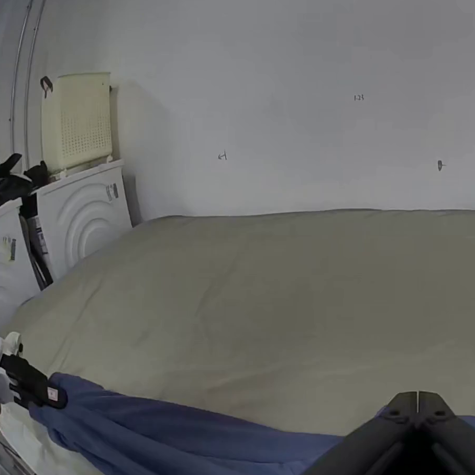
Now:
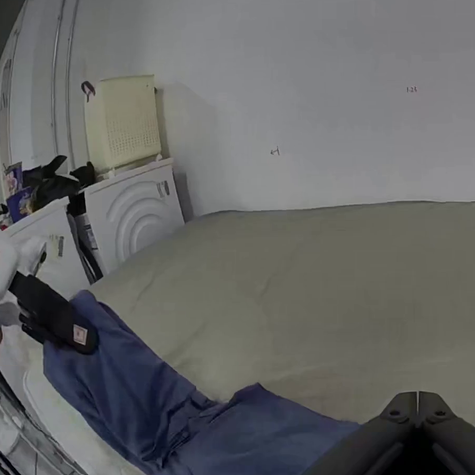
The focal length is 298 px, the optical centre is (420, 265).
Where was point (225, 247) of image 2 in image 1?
[170, 254]
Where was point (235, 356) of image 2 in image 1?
[176, 364]
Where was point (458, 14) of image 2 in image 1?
[411, 24]
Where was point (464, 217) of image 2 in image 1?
[405, 225]
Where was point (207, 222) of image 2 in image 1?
[153, 228]
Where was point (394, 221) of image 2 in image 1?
[335, 229]
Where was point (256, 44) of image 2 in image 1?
[211, 45]
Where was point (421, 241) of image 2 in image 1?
[360, 250]
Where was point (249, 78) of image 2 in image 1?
[201, 80]
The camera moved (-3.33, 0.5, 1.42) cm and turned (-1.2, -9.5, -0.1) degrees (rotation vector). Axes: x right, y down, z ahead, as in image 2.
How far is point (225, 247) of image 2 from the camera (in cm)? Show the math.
Same point in image 1: (170, 254)
Lens distortion: too large to triangulate
Depth: about 82.6 cm
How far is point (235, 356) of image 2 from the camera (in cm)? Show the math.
Same point in image 1: (176, 364)
Lens distortion: too large to triangulate
Depth: about 39.9 cm
